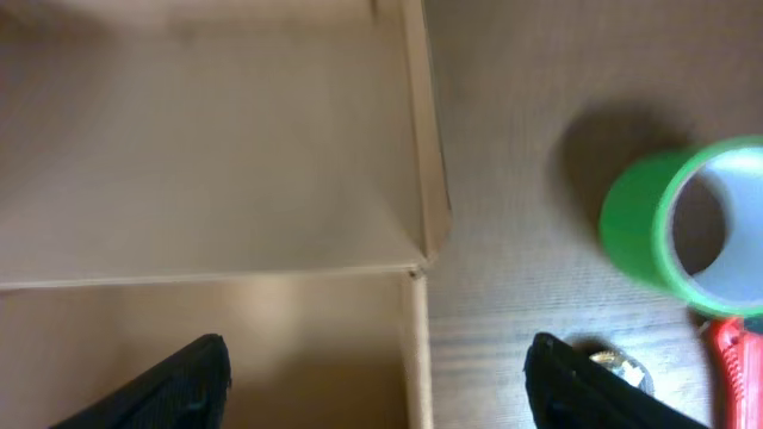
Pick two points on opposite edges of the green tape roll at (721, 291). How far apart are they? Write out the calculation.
True span ≈ 7.7 cm
Opposite edges: (681, 151), (681, 298)
Apparent span = 298 − 151 = 147 px
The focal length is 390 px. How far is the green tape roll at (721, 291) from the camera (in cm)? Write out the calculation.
Distance = focal length × true span ÷ apparent span = 390 × 7.7 ÷ 147 = 20.4 cm
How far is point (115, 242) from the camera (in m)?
0.15
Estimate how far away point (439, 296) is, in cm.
24.7
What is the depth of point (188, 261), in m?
0.15
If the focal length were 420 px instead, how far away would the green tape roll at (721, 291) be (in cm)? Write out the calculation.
Distance = focal length × true span ÷ apparent span = 420 × 7.7 ÷ 147 = 22.0 cm
